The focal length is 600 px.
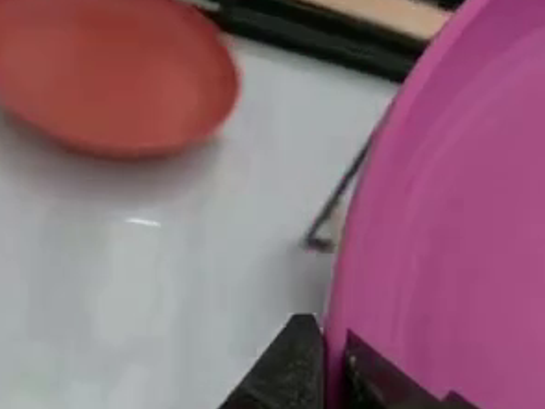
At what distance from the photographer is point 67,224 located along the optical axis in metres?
0.366

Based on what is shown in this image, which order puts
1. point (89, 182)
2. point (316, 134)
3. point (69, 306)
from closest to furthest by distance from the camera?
point (69, 306) → point (89, 182) → point (316, 134)

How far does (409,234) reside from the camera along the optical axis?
12.8cm

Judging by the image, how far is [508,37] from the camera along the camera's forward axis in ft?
0.435

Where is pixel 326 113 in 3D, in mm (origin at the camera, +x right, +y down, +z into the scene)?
(46, -78, 524)

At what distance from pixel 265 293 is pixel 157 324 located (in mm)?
75

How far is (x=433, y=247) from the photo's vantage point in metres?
0.131

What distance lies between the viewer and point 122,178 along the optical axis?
40.4 cm

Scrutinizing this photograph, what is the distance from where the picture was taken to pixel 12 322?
0.316 m

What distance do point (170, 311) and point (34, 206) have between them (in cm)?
10.8

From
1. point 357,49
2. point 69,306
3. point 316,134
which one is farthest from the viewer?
point 357,49

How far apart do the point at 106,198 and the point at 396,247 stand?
0.967 ft

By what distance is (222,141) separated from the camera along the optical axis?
0.459 metres

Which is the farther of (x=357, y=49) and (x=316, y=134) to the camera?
(x=357, y=49)

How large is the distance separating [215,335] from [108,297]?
67mm

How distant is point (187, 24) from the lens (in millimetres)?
491

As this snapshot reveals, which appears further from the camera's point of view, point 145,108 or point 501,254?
point 145,108

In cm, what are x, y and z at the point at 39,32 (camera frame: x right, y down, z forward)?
(-17.4, -12.8, 44.7)

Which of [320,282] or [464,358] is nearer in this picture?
[464,358]

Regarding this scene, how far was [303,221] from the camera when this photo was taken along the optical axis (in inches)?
17.24

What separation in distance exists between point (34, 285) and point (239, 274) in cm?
12.6

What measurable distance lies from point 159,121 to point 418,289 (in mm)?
344

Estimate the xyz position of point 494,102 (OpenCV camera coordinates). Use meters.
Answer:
(0.049, -0.023, 0.136)
